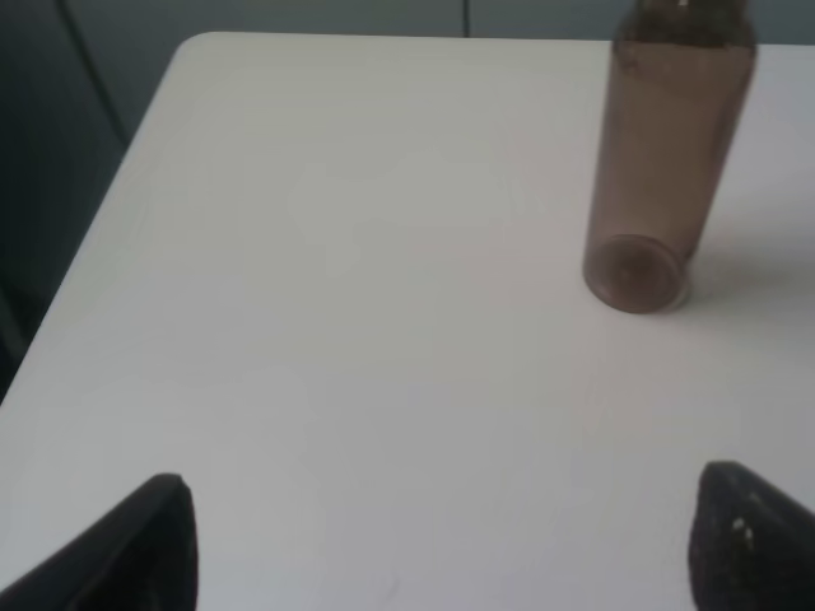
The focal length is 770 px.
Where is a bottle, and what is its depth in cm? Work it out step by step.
Position in the image: (662, 167)
Endpoints: (600, 145), (725, 161)
Span in the image = √((725 − 600)² + (161 − 145)²) = 126 px
Real span ≈ 5.8 cm
Distance = focal length × real span / span in the image = 770 × 5.8 / 126 = 35.4 cm
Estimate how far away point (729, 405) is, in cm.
41.8
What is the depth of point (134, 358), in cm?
44.5
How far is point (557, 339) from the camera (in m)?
0.448
